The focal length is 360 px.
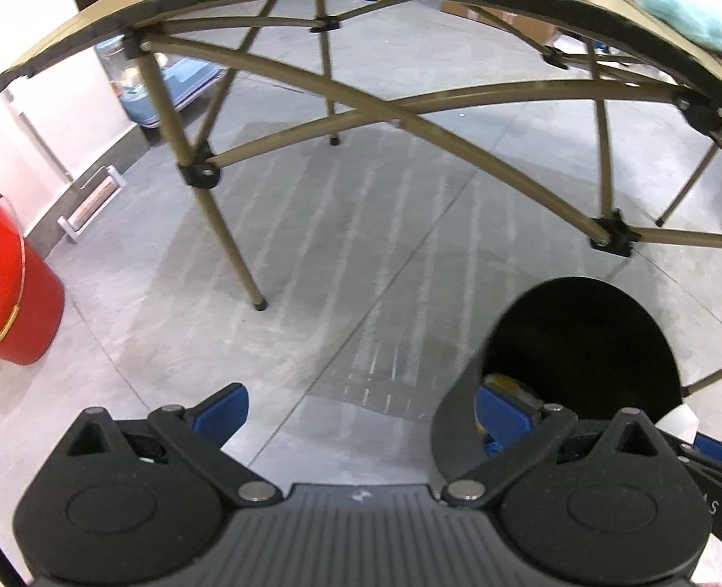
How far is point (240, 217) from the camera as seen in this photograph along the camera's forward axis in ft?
2.24

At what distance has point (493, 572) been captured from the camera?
0.123ft

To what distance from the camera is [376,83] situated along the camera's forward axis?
2.980 ft

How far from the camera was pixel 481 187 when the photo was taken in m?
0.70

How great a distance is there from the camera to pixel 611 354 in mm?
320

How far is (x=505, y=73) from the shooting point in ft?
3.13

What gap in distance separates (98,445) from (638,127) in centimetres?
143.6

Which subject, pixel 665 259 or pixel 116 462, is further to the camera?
pixel 665 259

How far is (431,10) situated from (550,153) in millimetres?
1129

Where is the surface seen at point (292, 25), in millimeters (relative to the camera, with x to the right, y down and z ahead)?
(-98, -380, 395)

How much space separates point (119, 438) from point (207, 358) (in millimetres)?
522

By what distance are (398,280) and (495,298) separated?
0.17m

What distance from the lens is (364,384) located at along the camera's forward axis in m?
0.52

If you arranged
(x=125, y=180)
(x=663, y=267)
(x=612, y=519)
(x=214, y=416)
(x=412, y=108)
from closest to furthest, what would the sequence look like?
(x=612, y=519) < (x=214, y=416) < (x=412, y=108) < (x=663, y=267) < (x=125, y=180)

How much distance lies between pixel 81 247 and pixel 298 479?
750 millimetres

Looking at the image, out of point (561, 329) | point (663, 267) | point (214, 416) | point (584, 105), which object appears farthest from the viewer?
point (584, 105)

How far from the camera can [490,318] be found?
56.2cm

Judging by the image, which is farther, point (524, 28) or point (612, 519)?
point (524, 28)

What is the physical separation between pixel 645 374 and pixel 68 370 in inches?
36.70

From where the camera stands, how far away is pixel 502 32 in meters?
1.17

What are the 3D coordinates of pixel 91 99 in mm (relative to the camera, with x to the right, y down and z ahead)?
(-663, -480, 594)

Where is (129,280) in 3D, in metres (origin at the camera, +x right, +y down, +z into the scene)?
(-0.478, -0.028, 0.628)

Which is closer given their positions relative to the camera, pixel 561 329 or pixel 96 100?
pixel 561 329
